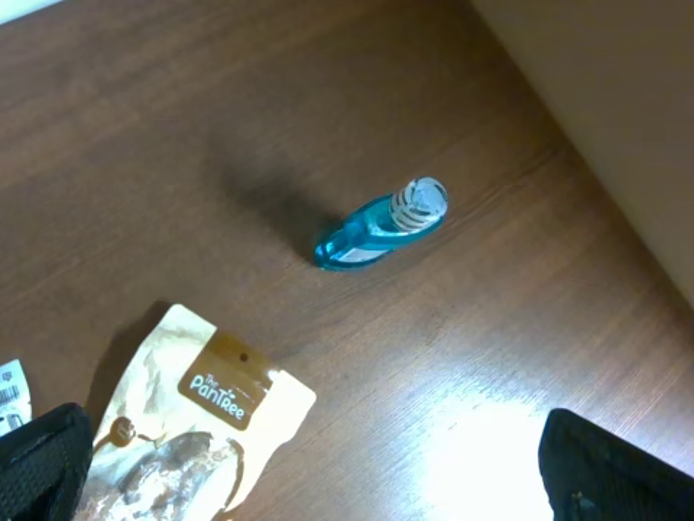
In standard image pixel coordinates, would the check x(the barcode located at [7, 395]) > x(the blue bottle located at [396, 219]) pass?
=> No
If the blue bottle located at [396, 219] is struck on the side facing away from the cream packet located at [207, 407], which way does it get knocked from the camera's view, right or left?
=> Left
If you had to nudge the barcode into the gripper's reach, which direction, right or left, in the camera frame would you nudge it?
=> Right
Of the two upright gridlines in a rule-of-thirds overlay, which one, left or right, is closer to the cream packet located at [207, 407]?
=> Left
